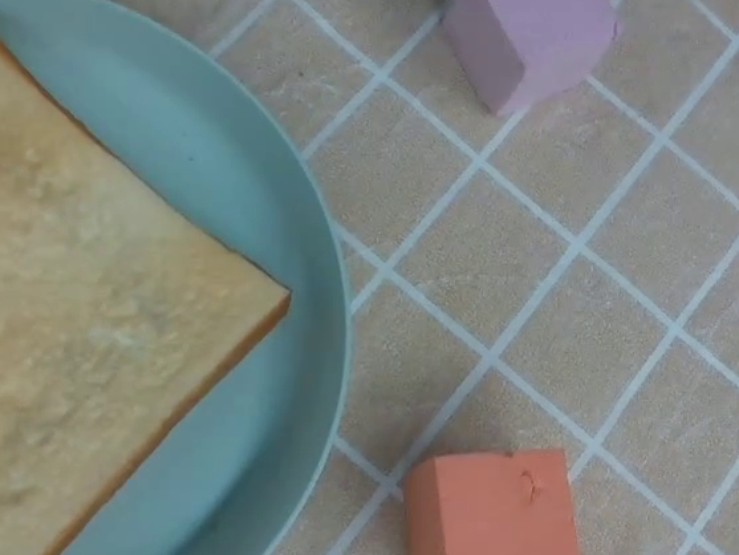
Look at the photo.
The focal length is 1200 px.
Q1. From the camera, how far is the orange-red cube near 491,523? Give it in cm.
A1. approx. 29.9 centimeters

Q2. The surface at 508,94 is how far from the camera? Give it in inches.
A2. approx. 14.1 inches

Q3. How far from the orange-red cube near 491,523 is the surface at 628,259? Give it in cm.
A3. approx. 10.9 centimeters

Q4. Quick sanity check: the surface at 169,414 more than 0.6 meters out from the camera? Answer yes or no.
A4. no

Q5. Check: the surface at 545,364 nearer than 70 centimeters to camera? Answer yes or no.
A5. yes

